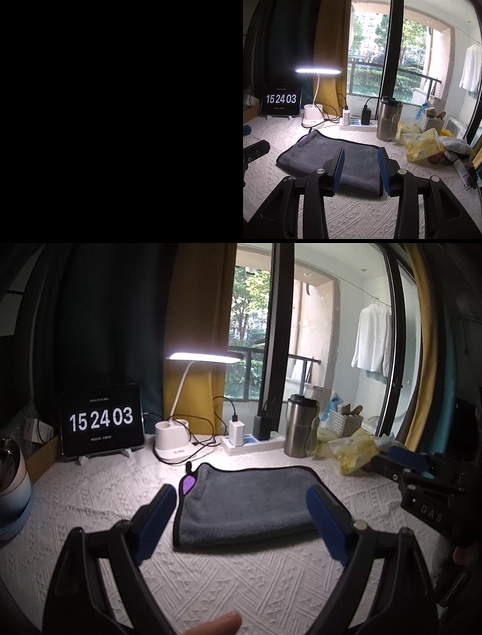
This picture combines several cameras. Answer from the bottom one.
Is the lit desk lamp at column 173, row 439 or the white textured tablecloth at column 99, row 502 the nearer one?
The white textured tablecloth.
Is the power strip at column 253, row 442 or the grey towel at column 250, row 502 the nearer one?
The grey towel.
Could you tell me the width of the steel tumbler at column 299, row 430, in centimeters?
About 6.7 centimeters.
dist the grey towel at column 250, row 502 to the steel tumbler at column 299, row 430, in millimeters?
About 245 millimeters.
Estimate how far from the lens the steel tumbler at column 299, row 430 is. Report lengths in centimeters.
About 46.4 centimeters.
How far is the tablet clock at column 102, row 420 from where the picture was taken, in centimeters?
About 38.7 centimeters.
